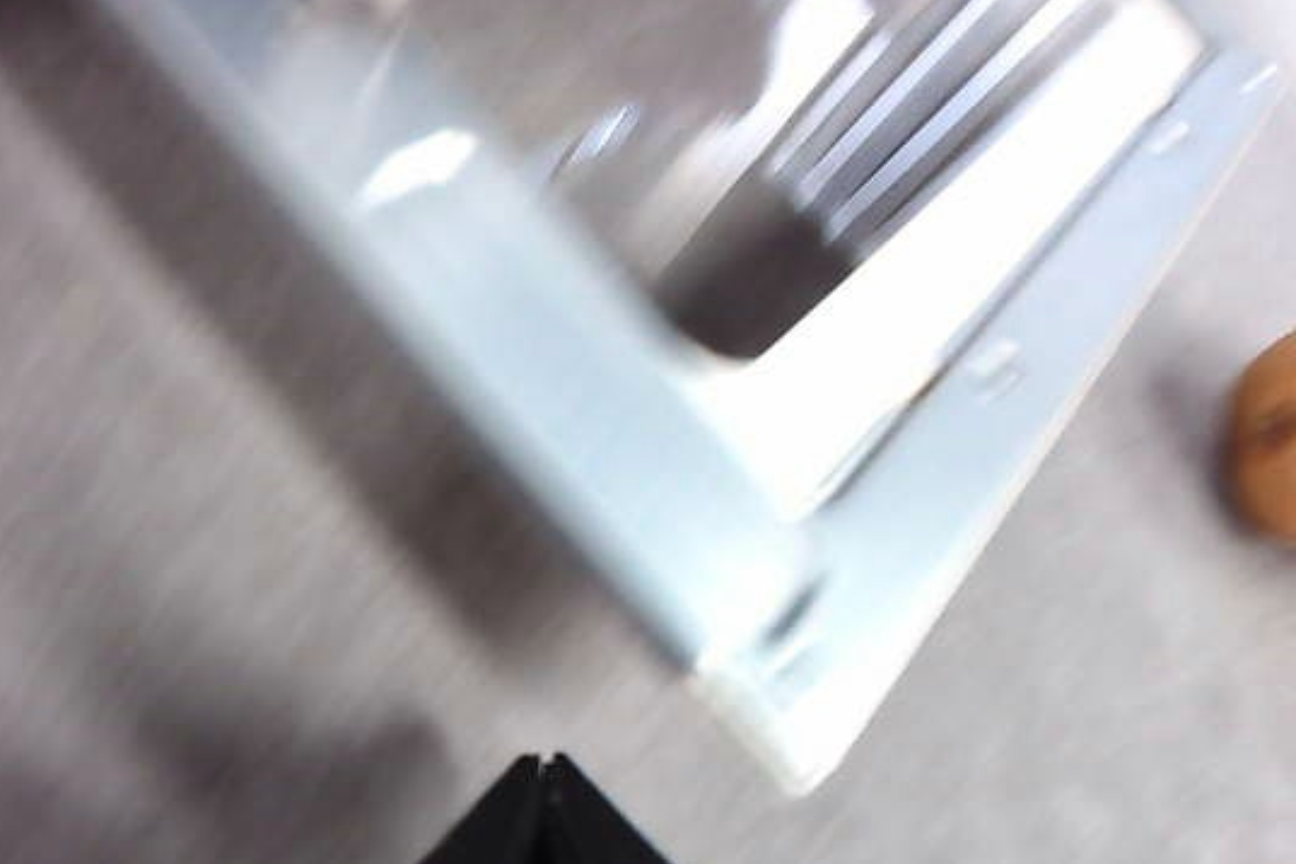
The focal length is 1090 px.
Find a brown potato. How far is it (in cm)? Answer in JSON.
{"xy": [1261, 447], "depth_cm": 27.9}
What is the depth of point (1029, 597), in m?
0.238
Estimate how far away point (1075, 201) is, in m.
0.216
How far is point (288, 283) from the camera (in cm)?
17.2
